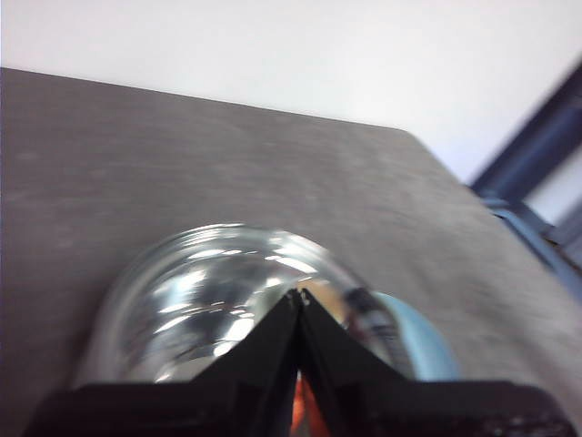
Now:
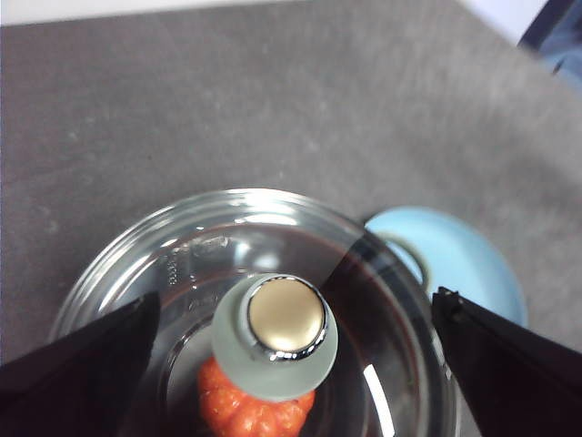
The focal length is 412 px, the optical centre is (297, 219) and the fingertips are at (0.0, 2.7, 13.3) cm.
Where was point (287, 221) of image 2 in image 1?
[304, 268]
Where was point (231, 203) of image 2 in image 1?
[266, 240]
